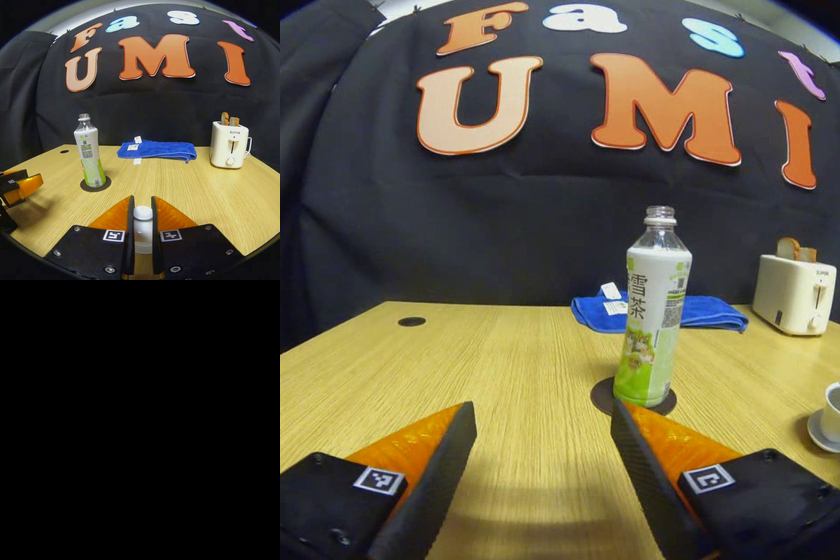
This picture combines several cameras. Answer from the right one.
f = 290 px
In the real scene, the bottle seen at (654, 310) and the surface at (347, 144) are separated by 95.7 cm, point to point.
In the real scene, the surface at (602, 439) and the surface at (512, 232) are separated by 57.8 cm, point to point.
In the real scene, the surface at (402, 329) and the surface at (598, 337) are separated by 39.2 cm, point to point.
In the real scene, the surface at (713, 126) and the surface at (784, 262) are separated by 42.3 cm, point to point.
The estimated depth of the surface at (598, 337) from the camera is 52.7 cm.
